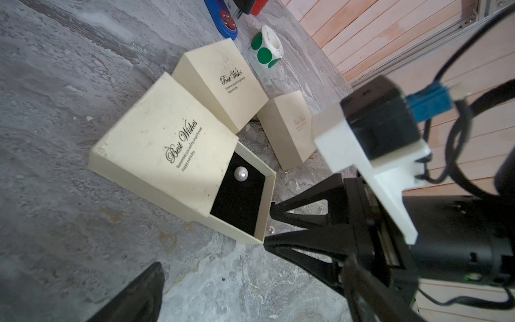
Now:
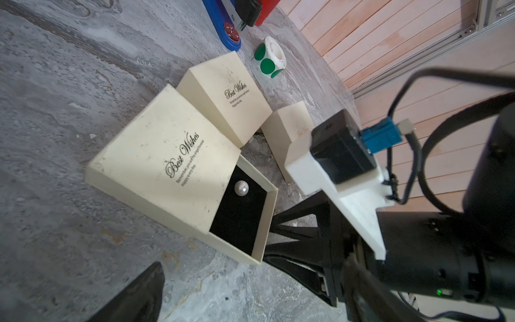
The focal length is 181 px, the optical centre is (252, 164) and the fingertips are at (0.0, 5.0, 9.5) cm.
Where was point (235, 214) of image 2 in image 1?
[235, 198]
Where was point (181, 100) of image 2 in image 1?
[179, 88]
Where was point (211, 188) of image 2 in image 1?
[210, 173]
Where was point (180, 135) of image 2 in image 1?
[179, 122]
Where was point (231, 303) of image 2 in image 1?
[227, 283]
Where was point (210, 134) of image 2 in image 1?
[208, 122]
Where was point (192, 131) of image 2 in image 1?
[190, 118]
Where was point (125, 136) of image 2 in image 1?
[125, 123]
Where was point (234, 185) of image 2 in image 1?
[233, 171]
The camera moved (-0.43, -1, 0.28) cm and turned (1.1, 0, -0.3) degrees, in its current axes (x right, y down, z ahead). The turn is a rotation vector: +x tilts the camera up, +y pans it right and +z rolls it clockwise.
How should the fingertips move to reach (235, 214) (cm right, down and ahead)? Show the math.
Match in image 1: (235, 198)
Lens distortion: small, but non-square pixels can throw off triangulation
Depth ~ 16.5 cm
Right of the camera ~ -1.6 cm
Down from the camera ~ 4.3 cm
From the fingertips = (right, down, depth) - fingertips = (-1.6, 4.3, 16.5) - (0.0, 5.0, 9.5) = (-1.6, -0.7, 7.0) cm
Would the fingertips close on that exact spot? no
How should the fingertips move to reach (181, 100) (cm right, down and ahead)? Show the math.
Match in image 1: (179, 88)
Lens distortion: small, but non-square pixels can throw off triangulation
Depth ~ 14.0 cm
Right of the camera ~ -5.5 cm
Down from the camera ~ -4.7 cm
From the fingertips = (right, down, depth) - fingertips = (-5.5, -4.7, 14.0) - (0.0, 5.0, 9.5) = (-5.5, -9.7, 4.5) cm
Would the fingertips close on that exact spot? no
